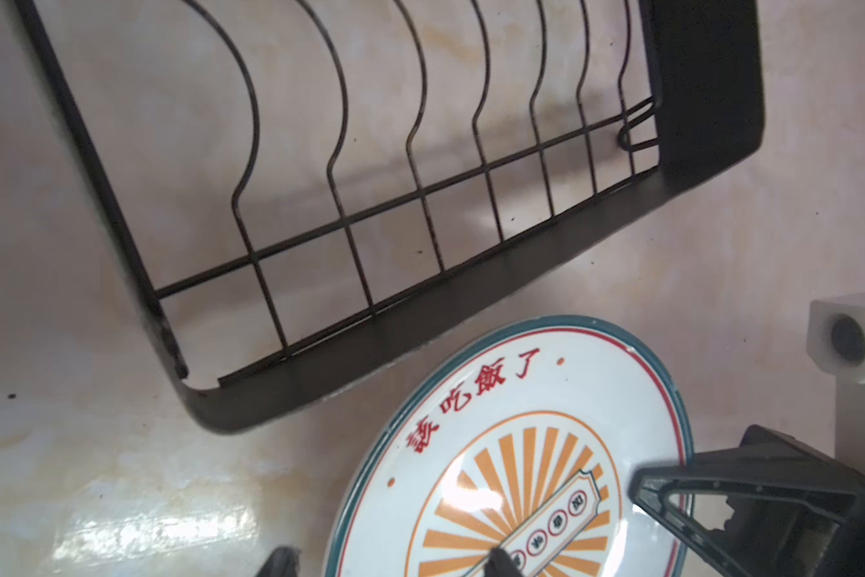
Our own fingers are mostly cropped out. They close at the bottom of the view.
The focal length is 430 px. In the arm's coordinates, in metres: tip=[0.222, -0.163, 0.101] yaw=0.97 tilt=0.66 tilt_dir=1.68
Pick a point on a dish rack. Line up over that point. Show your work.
Dish rack: at (697, 39)
Going straight down, the gripper lands at: (273, 447)
Offset right in the image ≈ 0.204 m
Offset up in the image ≈ 0.178 m
Image right, in the arm's axes = (cos(yaw), sin(yaw)) = (cos(0.97), sin(0.97)) = (0.565, 0.825)
Image up, in the arm's axes = (-sin(yaw), cos(yaw)) = (-0.825, 0.565)
Move = offset right * image right + offset up * image up = 0.204 * (0.565, 0.825) + 0.178 * (-0.825, 0.565) = (-0.032, 0.269) m
Target = tip + move = (0.222, -0.163) + (-0.032, 0.269) = (0.190, 0.106) m
Length of the move = sqrt((-0.032)^2 + 0.269^2) = 0.271 m
Already lined up (within 0.02 m)? 0.271 >= 0.02, so no
